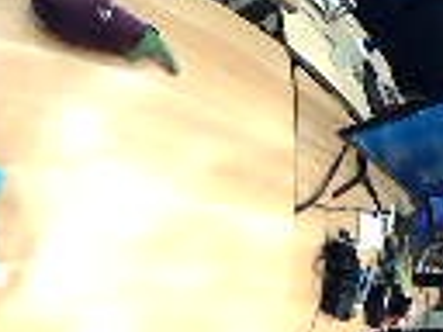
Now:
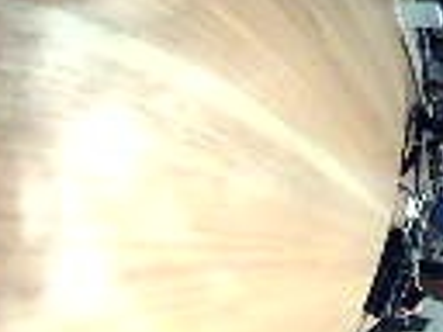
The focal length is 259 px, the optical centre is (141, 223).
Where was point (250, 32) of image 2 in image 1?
[127, 165]
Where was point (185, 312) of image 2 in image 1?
[113, 256]
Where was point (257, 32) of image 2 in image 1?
[130, 164]
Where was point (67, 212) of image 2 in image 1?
[75, 221]
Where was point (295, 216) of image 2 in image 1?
[162, 224]
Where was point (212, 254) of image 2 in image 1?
[120, 236]
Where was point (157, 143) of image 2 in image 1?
[97, 204]
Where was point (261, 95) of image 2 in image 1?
[133, 184]
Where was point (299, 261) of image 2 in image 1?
[173, 245]
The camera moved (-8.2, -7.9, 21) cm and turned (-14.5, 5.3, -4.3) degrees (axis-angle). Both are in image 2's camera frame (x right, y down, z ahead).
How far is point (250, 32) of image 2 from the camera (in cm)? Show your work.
Same point in image 1: (127, 165)
Lens distortion: too large to triangulate
Estimated depth ~ 8.3 cm
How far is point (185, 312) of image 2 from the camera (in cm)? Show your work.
Same point in image 1: (113, 256)
Lens distortion: small
Corrected for the turn = (113, 256) rotated by (14.5, -5.3, 4.3) degrees = (88, 187)
Shift in y = 187 - 312 = -125 px
Pixels from centre = 187 - 223 = -36 px
Depth = (focal length * move down - pixels from centre * move ahead) / shift = (259 * (-7.9) - (-36) * 21) / (-125) = (-2046.1 - (-756)) / (-125) = -1290.1 / (-125) = 10.3 cm
